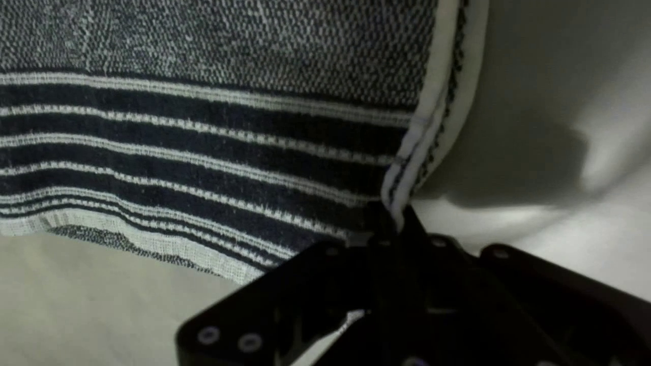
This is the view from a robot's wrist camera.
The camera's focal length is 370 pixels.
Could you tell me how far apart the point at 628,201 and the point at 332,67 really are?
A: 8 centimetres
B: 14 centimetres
B
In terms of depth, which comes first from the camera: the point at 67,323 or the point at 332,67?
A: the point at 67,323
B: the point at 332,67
B
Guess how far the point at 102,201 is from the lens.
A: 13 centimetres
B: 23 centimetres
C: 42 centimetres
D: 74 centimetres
B
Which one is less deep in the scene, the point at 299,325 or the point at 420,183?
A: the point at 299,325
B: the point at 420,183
A
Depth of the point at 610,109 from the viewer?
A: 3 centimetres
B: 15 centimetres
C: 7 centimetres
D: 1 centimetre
B
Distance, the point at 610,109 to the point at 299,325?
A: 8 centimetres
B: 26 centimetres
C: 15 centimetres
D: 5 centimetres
C
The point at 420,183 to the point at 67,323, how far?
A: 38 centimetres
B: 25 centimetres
A
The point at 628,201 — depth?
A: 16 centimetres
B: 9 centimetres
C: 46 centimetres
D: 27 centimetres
A
